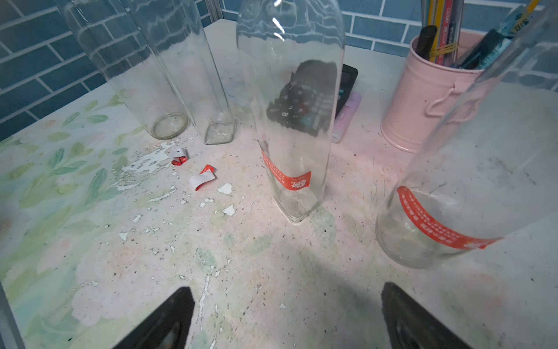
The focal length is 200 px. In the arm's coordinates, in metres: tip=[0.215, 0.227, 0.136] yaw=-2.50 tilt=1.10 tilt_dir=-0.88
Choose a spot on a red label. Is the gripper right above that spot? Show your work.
Red label: pixel (287, 178)
Going straight down, the gripper lands at: (294, 315)
Offset right in the image ≈ -0.001 m
Offset up in the image ≈ 0.093 m
Image right, in the arm's axes = (cos(yaw), sin(yaw)) = (cos(-2.50), sin(-2.50)) = (-0.801, -0.598)
Image up, in the arm's axes = (-sin(yaw), cos(yaw)) = (0.598, -0.801)
Move = offset right × image right + offset up × image up = -0.001 × (-0.801, -0.598) + 0.093 × (0.598, -0.801) = (0.056, -0.074) m
Goal = tip + move = (0.215, 0.227) + (0.056, -0.074) = (0.271, 0.153) m
Length of the move = √(0.056² + (-0.074)²) = 0.093 m
Lined up (within 0.02 m)? 0.093 ≥ 0.02, so no
